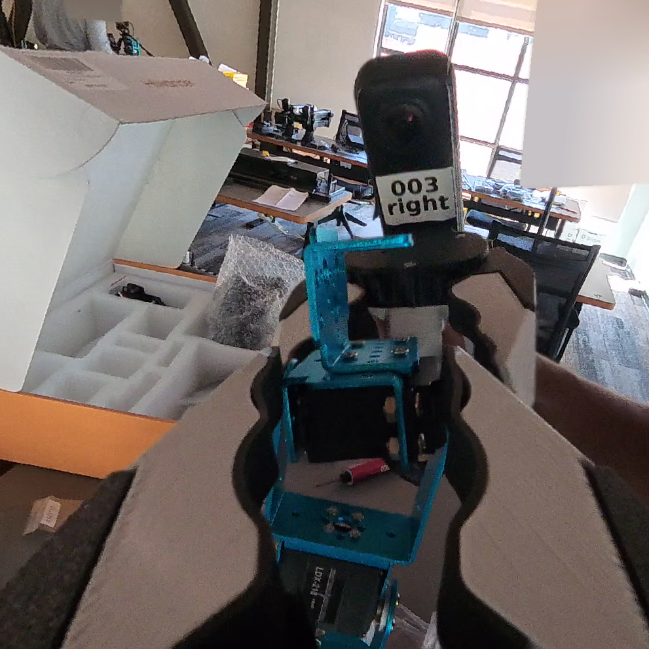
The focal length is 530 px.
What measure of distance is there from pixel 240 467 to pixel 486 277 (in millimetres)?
176

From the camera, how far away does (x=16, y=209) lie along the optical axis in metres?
0.404

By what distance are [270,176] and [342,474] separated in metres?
2.778

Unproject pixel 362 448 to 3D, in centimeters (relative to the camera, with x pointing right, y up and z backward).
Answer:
(1.0, -3.3, -13.6)

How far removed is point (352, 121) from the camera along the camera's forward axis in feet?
16.248

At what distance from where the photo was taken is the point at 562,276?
219.5 centimetres

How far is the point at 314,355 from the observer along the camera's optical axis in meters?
0.148

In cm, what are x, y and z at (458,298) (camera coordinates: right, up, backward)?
(5.7, 1.0, -22.2)

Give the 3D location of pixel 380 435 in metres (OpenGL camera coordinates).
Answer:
(0.015, -0.029, -0.134)

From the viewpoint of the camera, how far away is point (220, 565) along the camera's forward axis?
0.234ft

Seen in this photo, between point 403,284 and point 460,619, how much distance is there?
0.646 feet

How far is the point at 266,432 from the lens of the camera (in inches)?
4.01

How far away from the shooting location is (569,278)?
2188 millimetres

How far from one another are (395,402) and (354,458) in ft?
0.066

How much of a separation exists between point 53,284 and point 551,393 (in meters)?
0.372

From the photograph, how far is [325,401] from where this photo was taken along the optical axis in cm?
13.3

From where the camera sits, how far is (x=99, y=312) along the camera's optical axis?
0.703 metres
